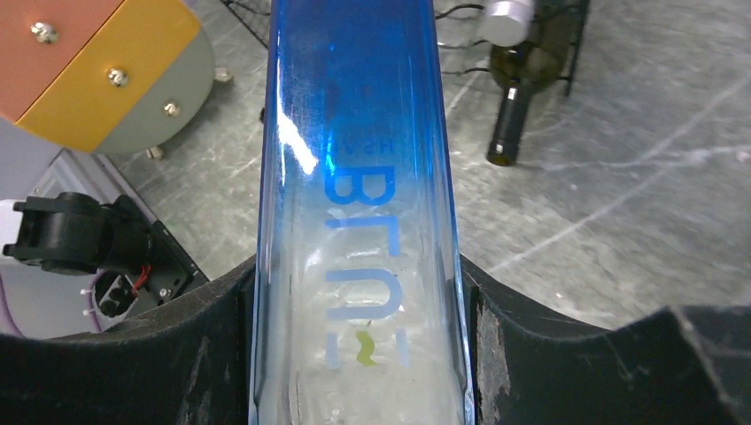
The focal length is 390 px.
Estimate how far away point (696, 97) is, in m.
0.367
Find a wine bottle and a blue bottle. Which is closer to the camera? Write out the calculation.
Wine bottle: at (528, 64), depth ≈ 36.2 cm
Blue bottle: at (360, 347), depth ≈ 10.0 cm
Compare the depths: 10.0 < 36.2
Closer to the camera: blue bottle
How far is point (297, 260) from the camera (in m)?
0.107
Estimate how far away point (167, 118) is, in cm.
52.6
